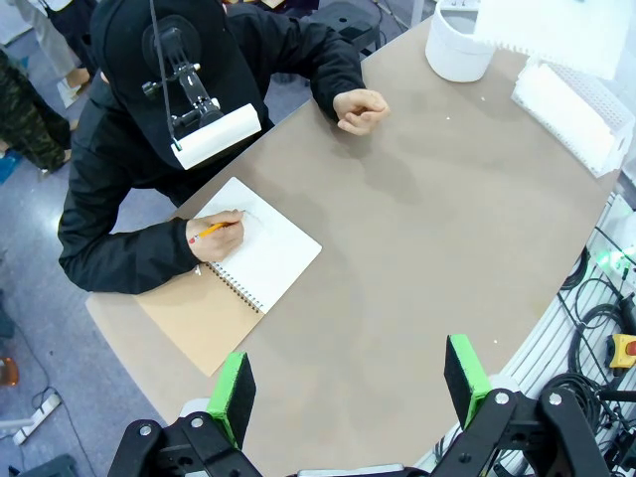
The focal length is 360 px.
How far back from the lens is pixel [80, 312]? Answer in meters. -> About 1.415 m from the camera.
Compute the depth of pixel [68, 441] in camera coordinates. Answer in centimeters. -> Estimated at 123.7 cm.
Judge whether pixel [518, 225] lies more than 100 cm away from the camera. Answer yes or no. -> No.
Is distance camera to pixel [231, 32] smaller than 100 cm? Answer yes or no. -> Yes.
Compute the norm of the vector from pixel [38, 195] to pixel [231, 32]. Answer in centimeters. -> About 183.4 cm, straight-line.
